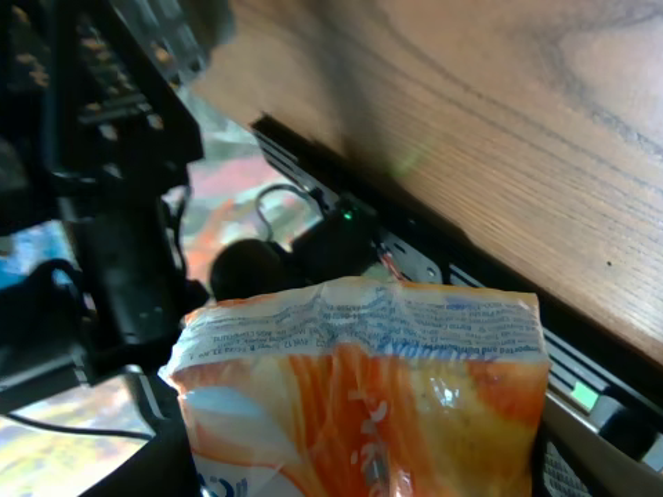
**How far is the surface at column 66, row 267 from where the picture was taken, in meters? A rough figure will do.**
It's about 0.27 meters away.

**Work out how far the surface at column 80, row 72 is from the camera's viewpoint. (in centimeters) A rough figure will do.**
Around 19 centimeters.

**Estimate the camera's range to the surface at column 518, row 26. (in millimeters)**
It's roughly 179 millimeters from the lens.

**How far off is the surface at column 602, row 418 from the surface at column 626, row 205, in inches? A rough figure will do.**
Somewhere around 6 inches.

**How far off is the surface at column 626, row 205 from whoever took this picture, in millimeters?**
190 millimeters or so.

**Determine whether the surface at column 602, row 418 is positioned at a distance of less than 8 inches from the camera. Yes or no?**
no

